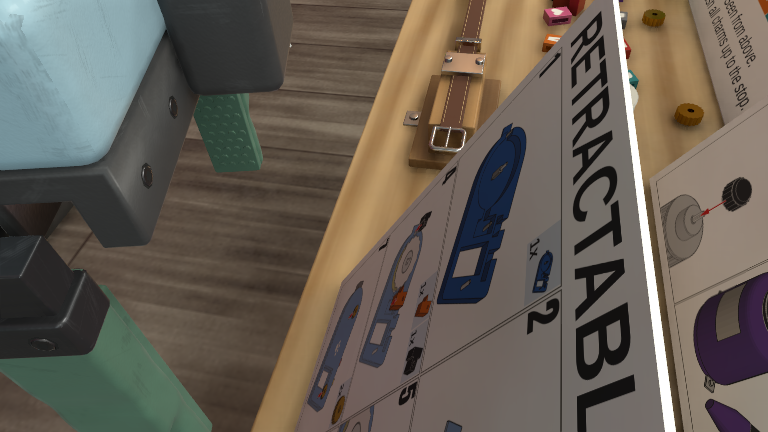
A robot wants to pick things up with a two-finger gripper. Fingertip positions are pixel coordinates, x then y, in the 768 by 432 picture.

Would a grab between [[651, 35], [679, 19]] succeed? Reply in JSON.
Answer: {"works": false, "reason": "slips"}

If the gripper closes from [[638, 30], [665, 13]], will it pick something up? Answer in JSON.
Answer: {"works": true}

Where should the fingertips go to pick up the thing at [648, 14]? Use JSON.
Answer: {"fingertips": [[633, 18], [672, 25]]}

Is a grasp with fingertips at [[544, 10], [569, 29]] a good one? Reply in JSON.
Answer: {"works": true}

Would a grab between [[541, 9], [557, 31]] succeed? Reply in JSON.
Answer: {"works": true}

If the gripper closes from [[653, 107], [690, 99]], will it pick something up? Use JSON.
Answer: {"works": false, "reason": "misses"}

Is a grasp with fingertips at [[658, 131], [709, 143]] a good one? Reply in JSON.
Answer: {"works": false, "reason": "misses"}

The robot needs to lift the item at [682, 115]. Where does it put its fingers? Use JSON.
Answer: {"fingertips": [[663, 112], [711, 126]]}

